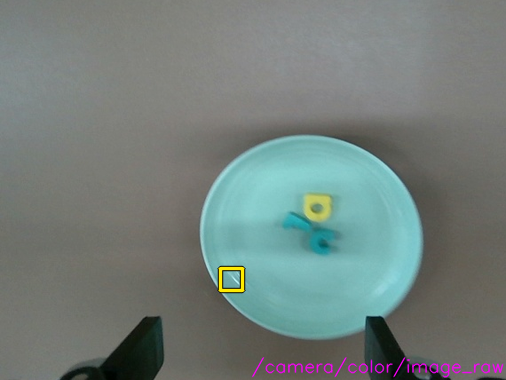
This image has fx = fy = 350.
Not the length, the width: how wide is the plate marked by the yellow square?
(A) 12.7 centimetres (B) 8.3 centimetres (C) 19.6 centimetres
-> C
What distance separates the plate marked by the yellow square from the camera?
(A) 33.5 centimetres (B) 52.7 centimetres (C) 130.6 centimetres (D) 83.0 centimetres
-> A
